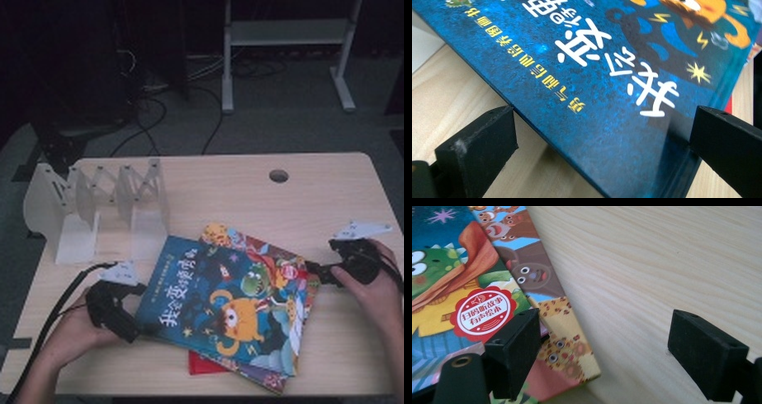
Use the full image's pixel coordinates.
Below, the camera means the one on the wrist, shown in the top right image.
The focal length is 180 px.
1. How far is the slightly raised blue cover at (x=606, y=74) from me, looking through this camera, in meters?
0.107 meters
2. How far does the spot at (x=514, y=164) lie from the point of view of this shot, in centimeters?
11.7 centimeters
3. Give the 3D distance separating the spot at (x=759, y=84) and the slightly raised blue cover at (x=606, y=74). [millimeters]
207 millimeters
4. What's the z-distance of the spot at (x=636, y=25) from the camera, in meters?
0.149 meters
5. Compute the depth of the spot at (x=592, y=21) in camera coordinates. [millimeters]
137 millimeters
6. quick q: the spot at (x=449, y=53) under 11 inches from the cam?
yes
